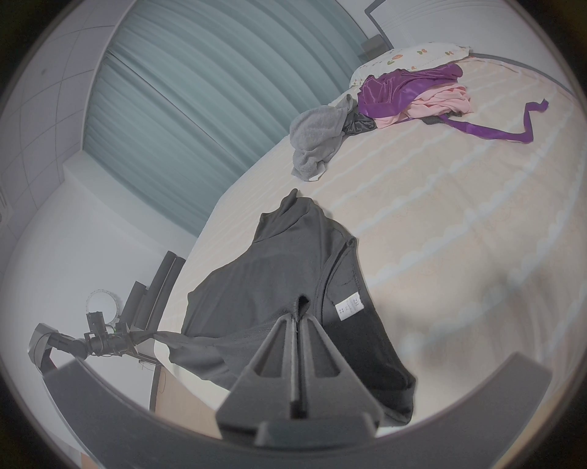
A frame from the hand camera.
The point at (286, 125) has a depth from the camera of 51.0 inches.
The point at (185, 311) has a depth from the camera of 19.7 inches.
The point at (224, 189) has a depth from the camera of 71.8 inches.
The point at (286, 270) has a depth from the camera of 10.1 inches.
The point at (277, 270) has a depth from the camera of 10.8 inches.
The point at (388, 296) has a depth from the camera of 5.5 inches.
